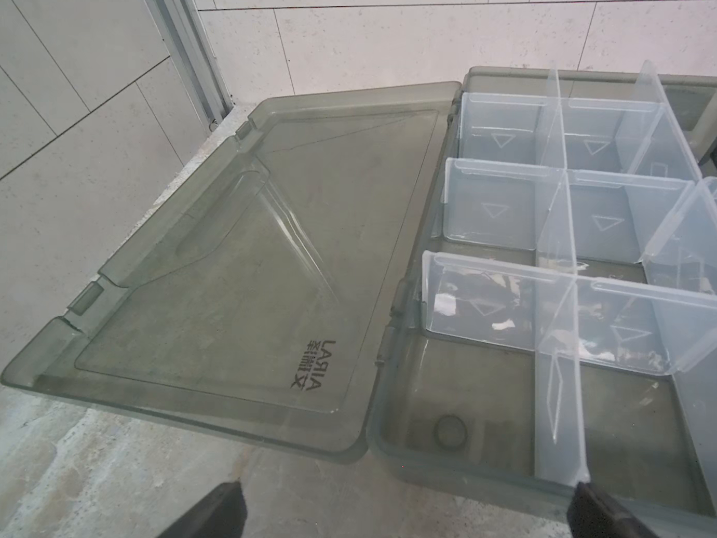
The lid located at (223, 331) sits 20.5 centimetres from the camera.
Compared with the fingertips, the lid located at (223, 331) sits off to the side by 10.6 centimetres to the left.
